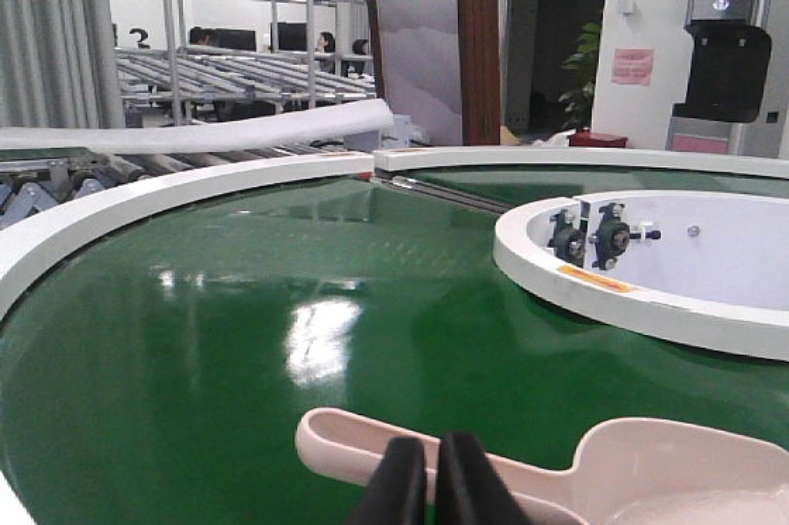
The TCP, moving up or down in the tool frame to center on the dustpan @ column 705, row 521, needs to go 17.9cm down.
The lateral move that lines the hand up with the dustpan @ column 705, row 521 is 15.3cm to the right.
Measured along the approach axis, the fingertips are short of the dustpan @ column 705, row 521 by 20.9cm.
